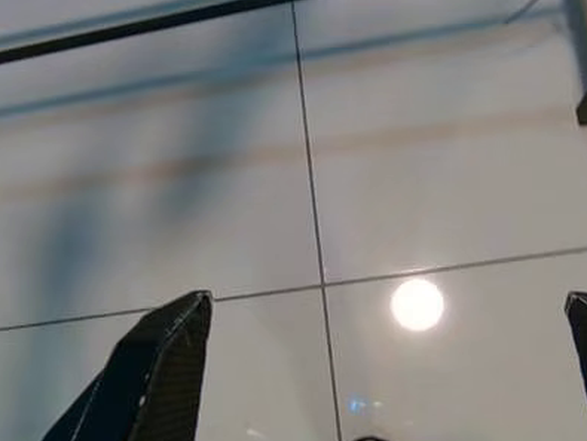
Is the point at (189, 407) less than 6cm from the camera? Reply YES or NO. NO
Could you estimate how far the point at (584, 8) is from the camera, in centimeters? ~70.7cm
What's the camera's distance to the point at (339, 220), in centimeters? ~70.7cm
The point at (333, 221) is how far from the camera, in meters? ~0.708m
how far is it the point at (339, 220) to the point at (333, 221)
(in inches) ~0.3in
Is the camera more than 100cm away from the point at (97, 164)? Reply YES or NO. NO
